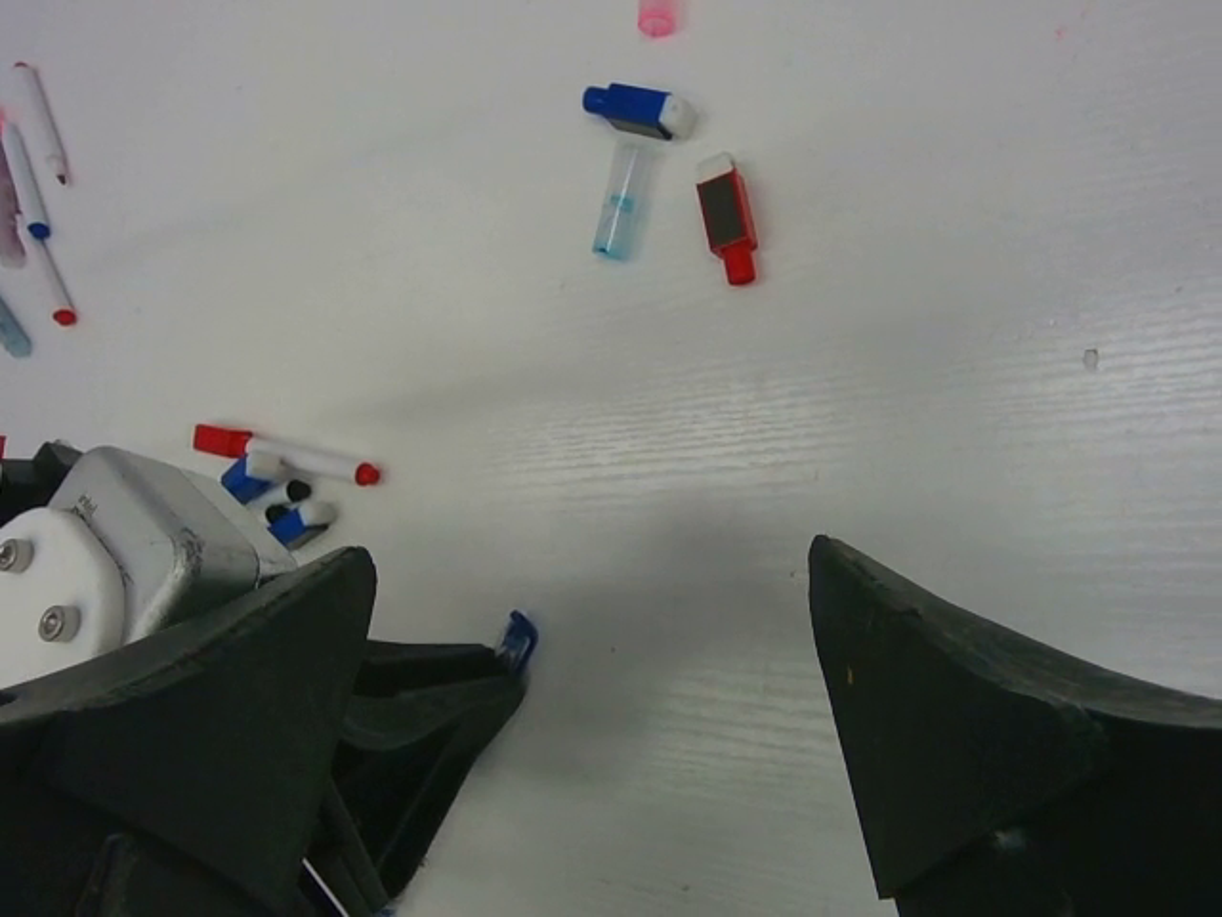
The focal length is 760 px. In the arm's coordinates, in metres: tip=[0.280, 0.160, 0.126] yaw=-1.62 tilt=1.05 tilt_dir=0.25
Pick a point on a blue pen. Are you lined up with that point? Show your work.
Blue pen: pixel (14, 339)
Spot straight below the gripper: (748, 553)
Error right in the image ≈ -0.424 m
Error up in the image ≈ 0.124 m
Image right, in the arm's axes = (cos(yaw), sin(yaw)) = (cos(-1.62), sin(-1.62)) = (-0.049, -0.999)
Image up, in the arm's axes = (-sin(yaw), cos(yaw)) = (0.999, -0.049)
Move = error right · image right + error up · image up = -0.424 · (-0.049, -0.999) + 0.124 · (0.999, -0.049) = (0.145, 0.417) m
New position = tip + move = (0.280, 0.160) + (0.145, 0.417) = (0.425, 0.577) m
Distance to move = √(0.145² + 0.417²) = 0.441 m
Lined up (within 0.02 m)? 0.441 ≥ 0.02, so no
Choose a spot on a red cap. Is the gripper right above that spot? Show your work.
Red cap: pixel (218, 440)
Spot straight below the gripper: (748, 553)
Error right in the image ≈ -0.237 m
Error up in the image ≈ 0.052 m
Image right, in the arm's axes = (cos(yaw), sin(yaw)) = (cos(-1.62), sin(-1.62)) = (-0.049, -0.999)
Image up, in the arm's axes = (-sin(yaw), cos(yaw)) = (0.999, -0.049)
Move = error right · image right + error up · image up = -0.237 · (-0.049, -0.999) + 0.052 · (0.999, -0.049) = (0.064, 0.234) m
New position = tip + move = (0.280, 0.160) + (0.064, 0.234) = (0.344, 0.394) m
Distance to move = √(0.064² + 0.234²) = 0.243 m
Lined up (within 0.02 m)? 0.243 ≥ 0.02, so no
